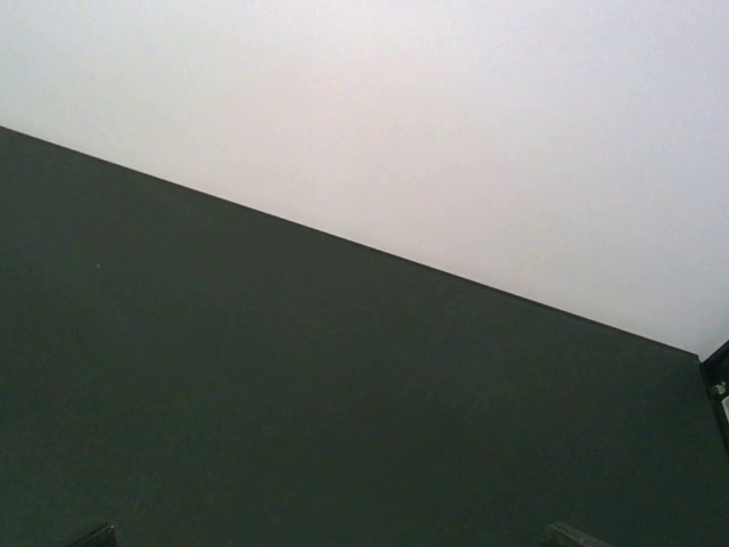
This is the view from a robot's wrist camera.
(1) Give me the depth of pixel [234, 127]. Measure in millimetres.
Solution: 547
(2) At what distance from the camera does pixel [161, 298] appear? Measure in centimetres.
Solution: 47.3
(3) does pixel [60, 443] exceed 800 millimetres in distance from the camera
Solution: Nope
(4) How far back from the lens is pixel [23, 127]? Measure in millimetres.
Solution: 628
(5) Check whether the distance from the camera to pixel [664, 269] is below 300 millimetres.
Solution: Nope
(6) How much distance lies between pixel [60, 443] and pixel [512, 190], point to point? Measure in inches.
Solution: 18.2
